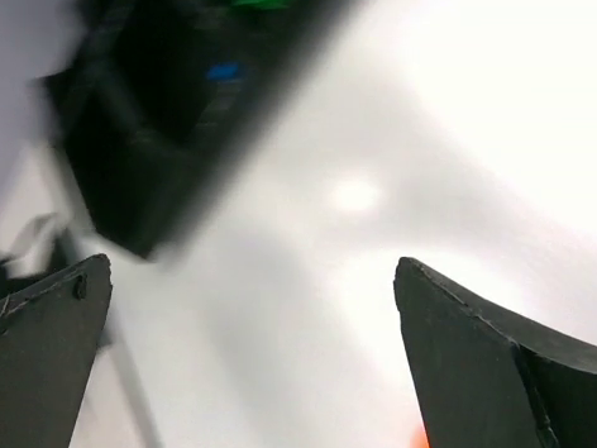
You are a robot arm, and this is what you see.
(1) whether the surface at (213,39) is farther from the viewer than the surface at (493,122)
Solution: yep
(2) how far the surface at (552,373) from the tray at pixel (127,177)
Solution: approximately 21.4 in
(3) If I drew a straight line from the surface at (357,295) to the surface at (493,122), how long would it be?
Solution: approximately 5.9 in
(4) Tell me the distance from the viewpoint to the tray at pixel (127,177).
Solution: approximately 21.9 in
